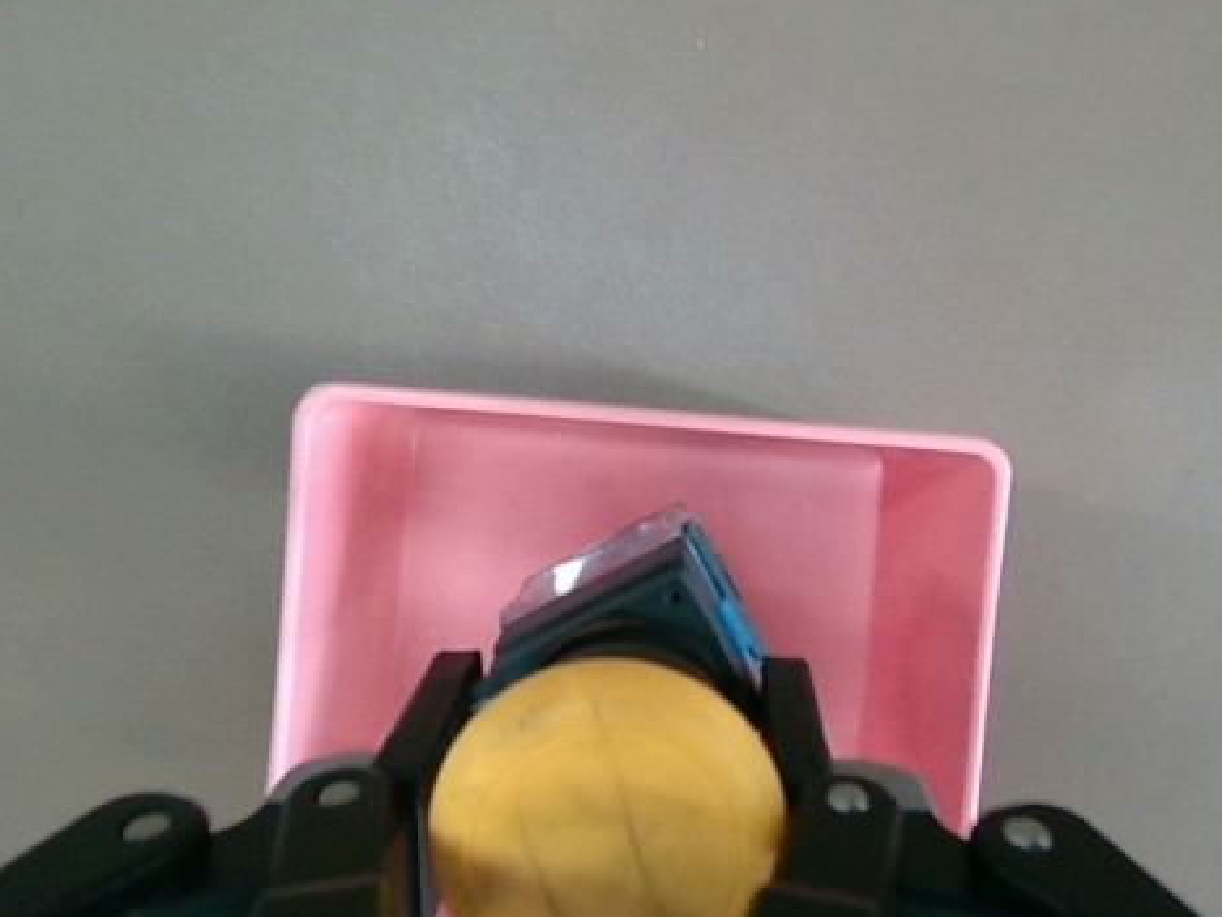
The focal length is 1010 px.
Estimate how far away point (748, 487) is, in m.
0.27
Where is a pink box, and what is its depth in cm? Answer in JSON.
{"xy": [857, 539], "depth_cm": 27.3}
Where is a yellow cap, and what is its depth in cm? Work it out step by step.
Pixel: (609, 803)
Edges: (429, 815), (784, 815)
Size in pixels = 784 - 429 = 355 px
Actual size ≈ 3.9 cm
Distance = focal length * actual size / size in pixels = 1010 * 3.9 / 355 = 11.1 cm
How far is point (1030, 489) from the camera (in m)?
0.28
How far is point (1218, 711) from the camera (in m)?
0.28
